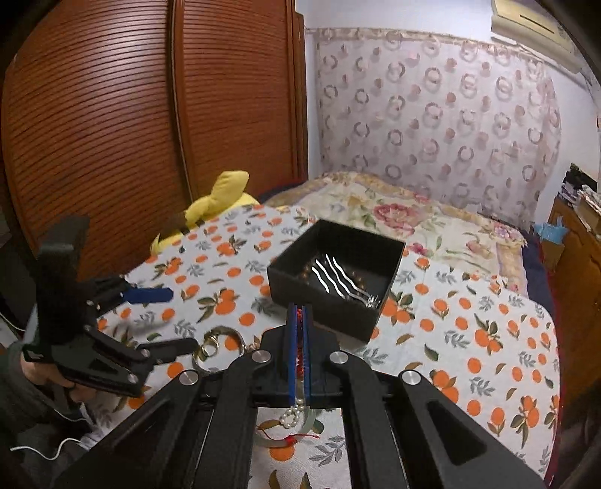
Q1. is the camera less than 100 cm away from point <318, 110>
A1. No

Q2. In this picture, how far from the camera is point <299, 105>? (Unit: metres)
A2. 1.191

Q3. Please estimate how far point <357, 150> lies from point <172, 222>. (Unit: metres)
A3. 1.938

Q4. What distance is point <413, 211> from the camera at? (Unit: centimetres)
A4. 110.5

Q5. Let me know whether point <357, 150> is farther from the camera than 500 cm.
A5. No

